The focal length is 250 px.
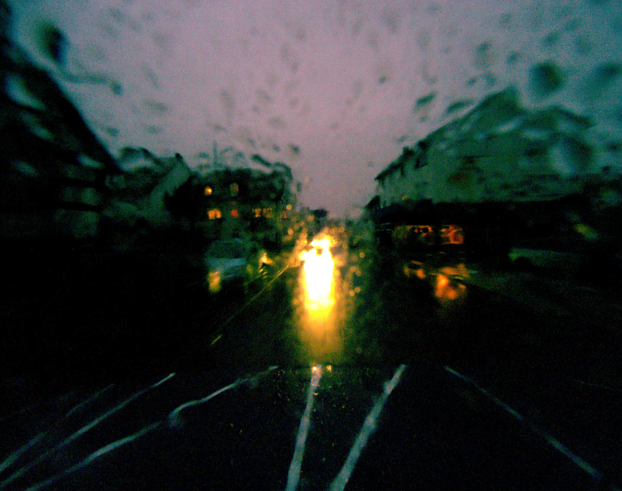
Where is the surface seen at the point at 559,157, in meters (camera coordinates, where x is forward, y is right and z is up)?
(18.34, 19.05, 6.73)

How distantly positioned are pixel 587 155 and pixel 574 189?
2542 millimetres

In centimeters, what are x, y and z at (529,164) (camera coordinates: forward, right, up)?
(1870, 1699, 629)

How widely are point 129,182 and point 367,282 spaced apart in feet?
117

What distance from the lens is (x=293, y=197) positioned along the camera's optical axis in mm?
38772

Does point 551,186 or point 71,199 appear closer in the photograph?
point 71,199

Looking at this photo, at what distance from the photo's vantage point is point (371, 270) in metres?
11.7

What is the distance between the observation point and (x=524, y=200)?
18930mm

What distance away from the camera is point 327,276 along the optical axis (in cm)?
1063

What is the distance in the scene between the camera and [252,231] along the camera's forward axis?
33.3 metres

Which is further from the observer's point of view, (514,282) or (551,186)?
(551,186)

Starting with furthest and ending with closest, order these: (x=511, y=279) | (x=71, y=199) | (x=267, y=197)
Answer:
(x=267, y=197)
(x=511, y=279)
(x=71, y=199)

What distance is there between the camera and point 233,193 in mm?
34138

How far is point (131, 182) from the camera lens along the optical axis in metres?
32.4

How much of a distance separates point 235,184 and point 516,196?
1192 inches

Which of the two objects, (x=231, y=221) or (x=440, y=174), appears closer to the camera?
(x=440, y=174)

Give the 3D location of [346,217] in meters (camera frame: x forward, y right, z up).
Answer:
(55.12, 7.99, 6.16)

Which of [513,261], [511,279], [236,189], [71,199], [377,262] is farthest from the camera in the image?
[236,189]

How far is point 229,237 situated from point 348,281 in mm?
27892

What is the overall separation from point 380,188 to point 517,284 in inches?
1190

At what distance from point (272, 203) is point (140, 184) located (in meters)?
16.6

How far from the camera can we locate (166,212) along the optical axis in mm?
34526

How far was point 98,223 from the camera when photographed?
314 inches
